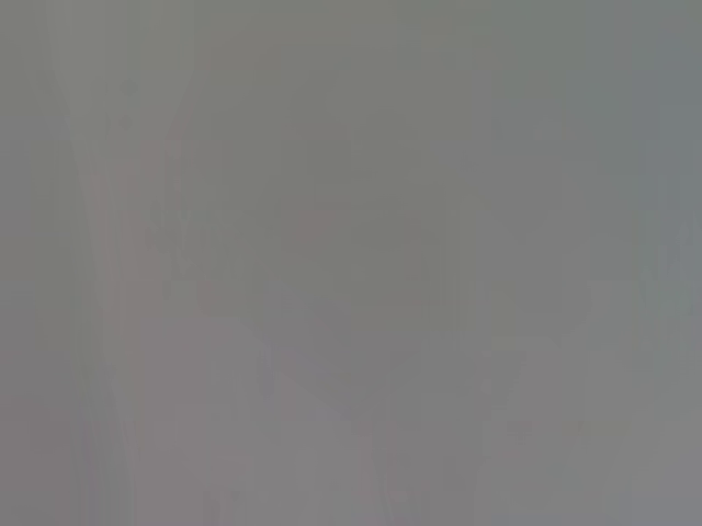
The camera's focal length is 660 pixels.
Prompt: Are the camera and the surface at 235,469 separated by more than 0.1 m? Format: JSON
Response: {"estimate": true}

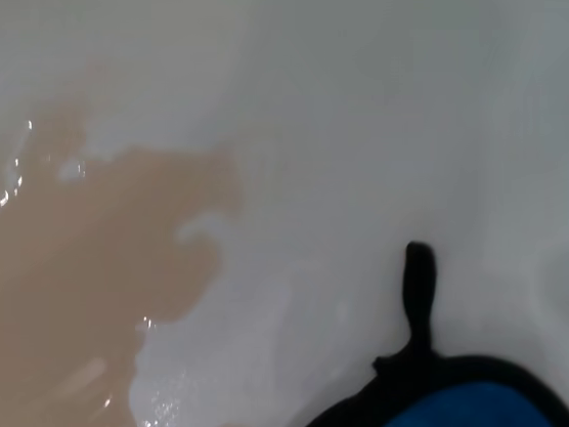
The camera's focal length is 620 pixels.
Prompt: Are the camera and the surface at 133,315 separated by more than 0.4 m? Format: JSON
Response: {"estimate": false}

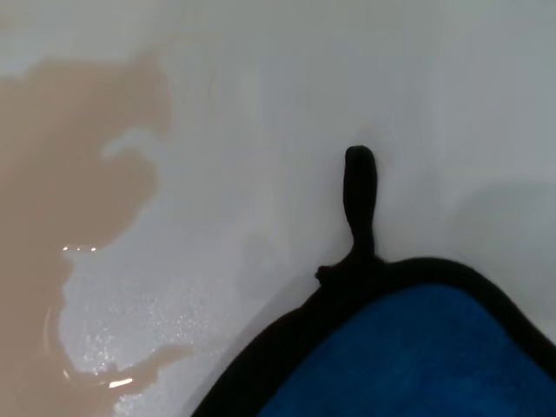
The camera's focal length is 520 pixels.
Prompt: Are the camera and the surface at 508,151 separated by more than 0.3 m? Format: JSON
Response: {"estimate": false}

